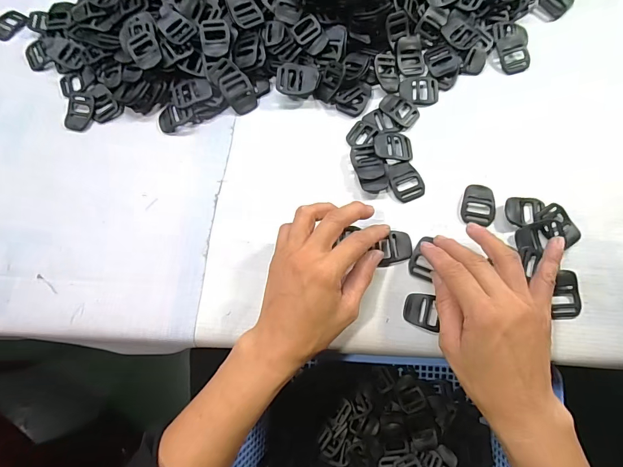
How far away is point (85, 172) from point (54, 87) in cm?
10.9

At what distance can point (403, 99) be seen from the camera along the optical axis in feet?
1.181

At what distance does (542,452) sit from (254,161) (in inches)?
12.60

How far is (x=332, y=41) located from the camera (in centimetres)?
36.7

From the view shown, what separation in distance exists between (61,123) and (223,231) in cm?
21.5

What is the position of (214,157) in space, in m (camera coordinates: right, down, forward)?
(-0.094, -0.074, 0.359)

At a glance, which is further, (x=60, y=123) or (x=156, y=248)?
(x=60, y=123)

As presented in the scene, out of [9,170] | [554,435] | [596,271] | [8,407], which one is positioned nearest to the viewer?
[554,435]

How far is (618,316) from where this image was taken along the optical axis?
290 mm

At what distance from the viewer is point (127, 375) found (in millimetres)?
934

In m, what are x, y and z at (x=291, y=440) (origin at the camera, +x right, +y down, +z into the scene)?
(-0.022, 0.232, 0.408)

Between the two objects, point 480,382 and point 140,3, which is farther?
point 140,3

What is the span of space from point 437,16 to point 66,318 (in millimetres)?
457

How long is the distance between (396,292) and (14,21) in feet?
1.715

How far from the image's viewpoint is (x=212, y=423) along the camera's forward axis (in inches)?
10.04

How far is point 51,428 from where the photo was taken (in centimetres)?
109.2

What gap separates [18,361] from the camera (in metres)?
1.000

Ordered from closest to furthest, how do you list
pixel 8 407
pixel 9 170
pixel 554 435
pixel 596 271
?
pixel 554 435, pixel 596 271, pixel 9 170, pixel 8 407

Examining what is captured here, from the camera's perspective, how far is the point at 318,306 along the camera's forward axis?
256 mm

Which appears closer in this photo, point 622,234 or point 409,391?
point 622,234

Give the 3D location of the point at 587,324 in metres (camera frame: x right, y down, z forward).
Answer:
(0.228, 0.075, 0.292)

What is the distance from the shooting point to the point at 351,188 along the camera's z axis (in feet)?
1.105

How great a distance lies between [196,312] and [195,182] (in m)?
0.123
